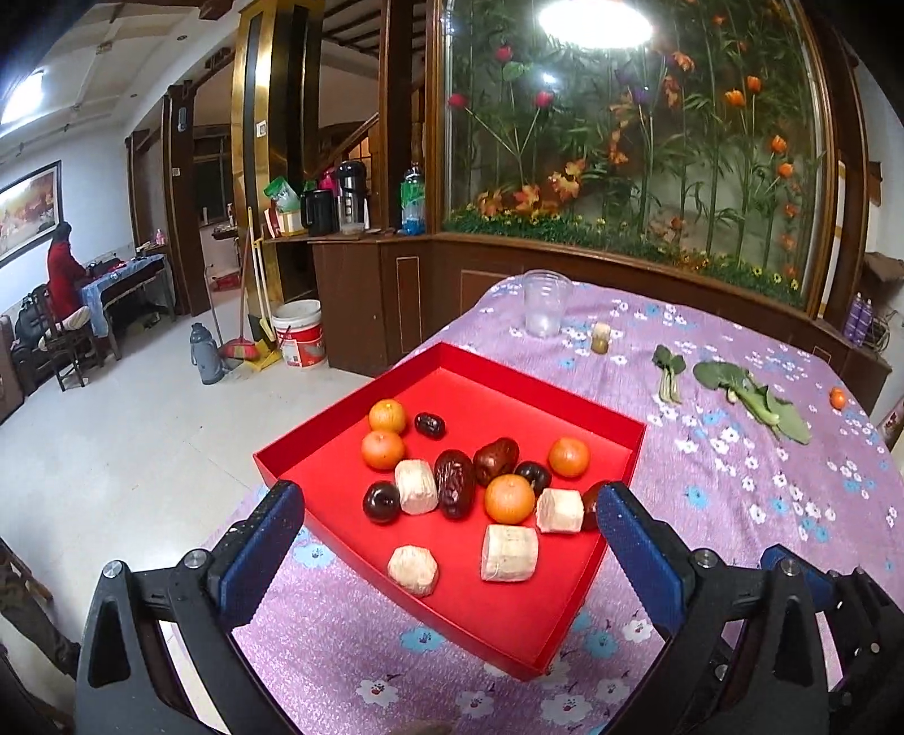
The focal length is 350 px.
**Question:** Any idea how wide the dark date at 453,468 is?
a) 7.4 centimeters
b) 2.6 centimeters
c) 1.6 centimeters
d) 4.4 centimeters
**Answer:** b) 2.6 centimeters

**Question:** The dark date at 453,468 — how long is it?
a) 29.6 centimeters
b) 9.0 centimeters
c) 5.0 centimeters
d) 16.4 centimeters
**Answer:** c) 5.0 centimeters

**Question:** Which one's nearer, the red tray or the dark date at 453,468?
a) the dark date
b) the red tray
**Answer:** b) the red tray

